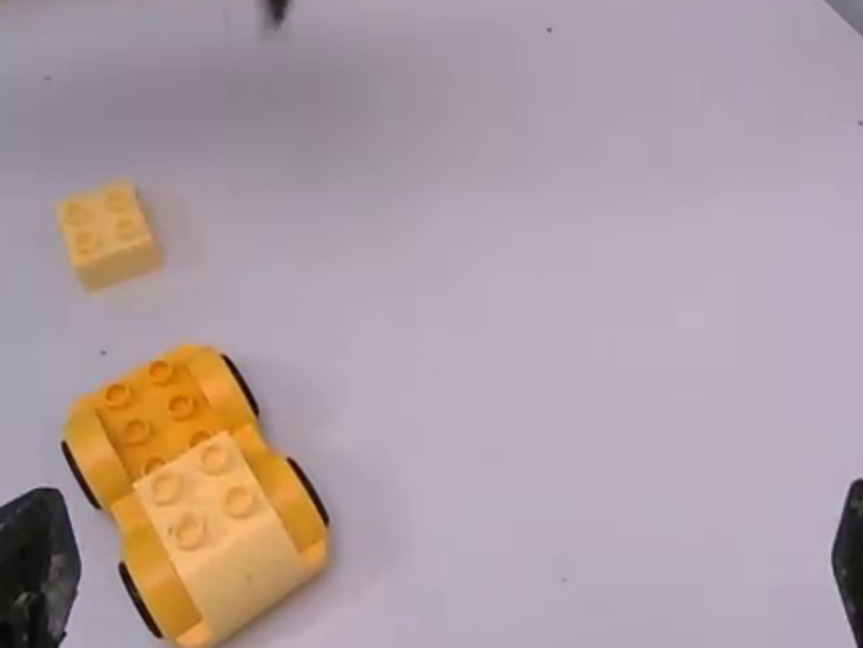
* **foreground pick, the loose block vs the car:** the car
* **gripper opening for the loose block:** 3.3 centimetres
